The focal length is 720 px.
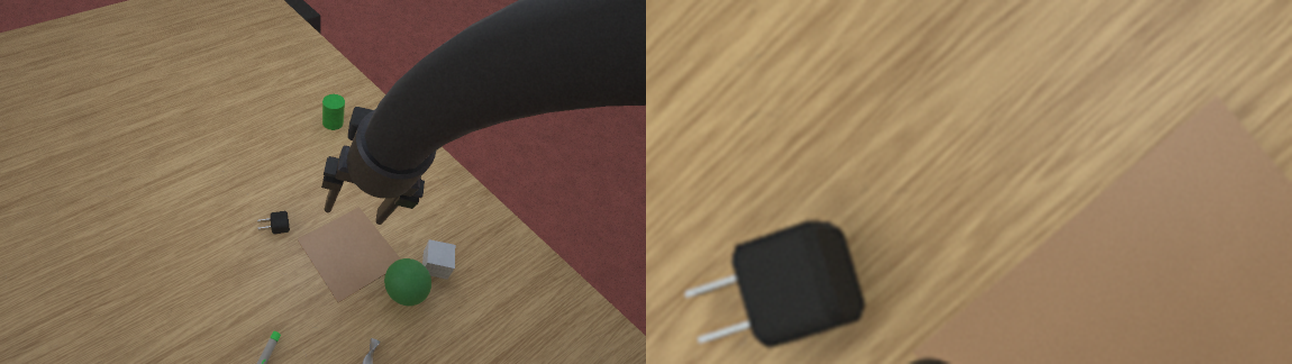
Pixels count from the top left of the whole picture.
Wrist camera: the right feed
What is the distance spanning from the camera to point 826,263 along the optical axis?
0.19m

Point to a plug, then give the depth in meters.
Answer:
(791, 283), 0.189 meters

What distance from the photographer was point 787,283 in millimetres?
190

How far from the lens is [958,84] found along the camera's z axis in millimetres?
200

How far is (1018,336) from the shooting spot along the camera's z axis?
7.37 inches

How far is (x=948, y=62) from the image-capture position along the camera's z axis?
0.20 metres
